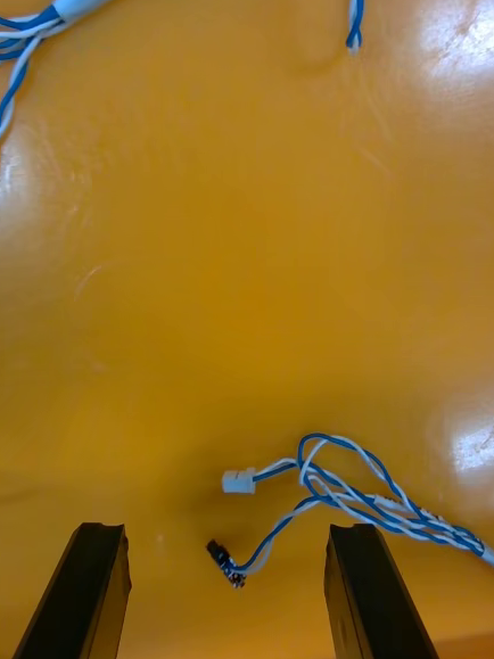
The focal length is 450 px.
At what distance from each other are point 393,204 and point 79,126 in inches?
2.82

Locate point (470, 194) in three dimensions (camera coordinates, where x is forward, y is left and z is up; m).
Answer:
(0.103, -0.051, 0.031)

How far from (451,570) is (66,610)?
11.7cm

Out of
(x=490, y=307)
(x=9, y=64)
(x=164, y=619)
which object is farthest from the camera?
(x=164, y=619)

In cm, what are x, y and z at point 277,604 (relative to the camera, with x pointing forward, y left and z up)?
(14.5, -1.0, -8.8)

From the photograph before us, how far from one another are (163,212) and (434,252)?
2.51 inches

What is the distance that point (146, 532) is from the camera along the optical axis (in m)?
0.13

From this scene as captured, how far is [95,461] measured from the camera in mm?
123

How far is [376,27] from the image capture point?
9.0 centimetres

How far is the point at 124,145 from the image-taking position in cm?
9.6

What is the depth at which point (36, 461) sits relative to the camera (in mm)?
122

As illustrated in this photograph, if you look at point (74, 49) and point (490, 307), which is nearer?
point (74, 49)

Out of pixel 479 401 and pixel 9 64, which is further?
pixel 479 401

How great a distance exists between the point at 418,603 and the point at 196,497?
3.21 inches

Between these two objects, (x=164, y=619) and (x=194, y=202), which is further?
(x=164, y=619)

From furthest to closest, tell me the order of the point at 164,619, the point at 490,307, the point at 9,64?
1. the point at 164,619
2. the point at 490,307
3. the point at 9,64

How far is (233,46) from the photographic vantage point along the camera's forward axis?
3.56 inches

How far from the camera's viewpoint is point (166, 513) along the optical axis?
130 mm

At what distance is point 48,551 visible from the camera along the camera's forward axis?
134mm

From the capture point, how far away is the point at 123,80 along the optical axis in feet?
0.30

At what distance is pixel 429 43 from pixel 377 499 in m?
0.11

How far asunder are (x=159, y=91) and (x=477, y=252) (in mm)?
81

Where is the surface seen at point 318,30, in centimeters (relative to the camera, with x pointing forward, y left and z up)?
(9.0, -1.4, 6.1)
